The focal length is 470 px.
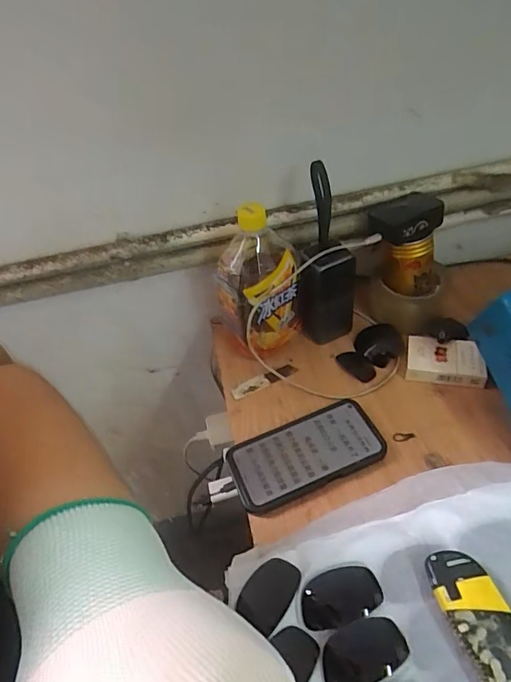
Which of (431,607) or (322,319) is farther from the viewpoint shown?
(322,319)

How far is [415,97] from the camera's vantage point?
508 mm

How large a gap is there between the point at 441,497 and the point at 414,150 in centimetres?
46.0

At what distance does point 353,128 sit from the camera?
0.528m

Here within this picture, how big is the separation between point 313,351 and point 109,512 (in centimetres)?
45.3

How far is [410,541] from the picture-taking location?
0.337m

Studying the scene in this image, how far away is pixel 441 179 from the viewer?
2.008ft

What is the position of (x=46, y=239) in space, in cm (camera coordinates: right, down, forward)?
(-26.2, -12.7, 59.2)

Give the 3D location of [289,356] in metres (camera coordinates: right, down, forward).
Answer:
(0.045, 0.021, 0.619)

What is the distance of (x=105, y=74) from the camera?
0.341 metres

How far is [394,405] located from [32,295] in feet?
1.501

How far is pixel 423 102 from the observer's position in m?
0.529

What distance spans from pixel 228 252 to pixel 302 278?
0.313 feet

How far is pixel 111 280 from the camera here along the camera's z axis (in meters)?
0.588

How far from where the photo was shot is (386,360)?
614 millimetres

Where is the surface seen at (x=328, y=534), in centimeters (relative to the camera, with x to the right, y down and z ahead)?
(5.6, 14.7, 35.8)

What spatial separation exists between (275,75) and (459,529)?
35.7 cm

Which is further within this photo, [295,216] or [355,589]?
[295,216]

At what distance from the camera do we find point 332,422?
53.5 cm

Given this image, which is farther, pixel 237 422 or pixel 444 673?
pixel 237 422

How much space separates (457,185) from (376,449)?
14.33 inches

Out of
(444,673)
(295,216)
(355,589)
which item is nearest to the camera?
(444,673)

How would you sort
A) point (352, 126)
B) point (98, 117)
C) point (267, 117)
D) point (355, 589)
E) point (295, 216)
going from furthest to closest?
1. point (295, 216)
2. point (352, 126)
3. point (267, 117)
4. point (98, 117)
5. point (355, 589)
